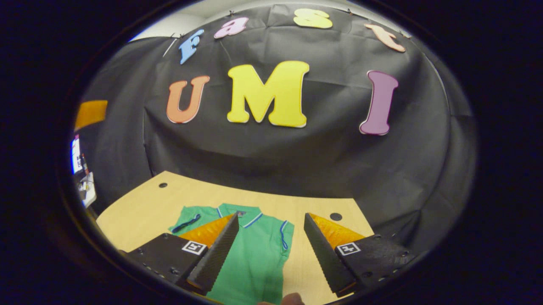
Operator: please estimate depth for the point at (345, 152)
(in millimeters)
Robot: 497mm
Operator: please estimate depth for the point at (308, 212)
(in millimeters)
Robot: 491mm
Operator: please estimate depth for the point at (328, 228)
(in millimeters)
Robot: 101mm
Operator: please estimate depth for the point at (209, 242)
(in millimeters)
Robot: 79mm
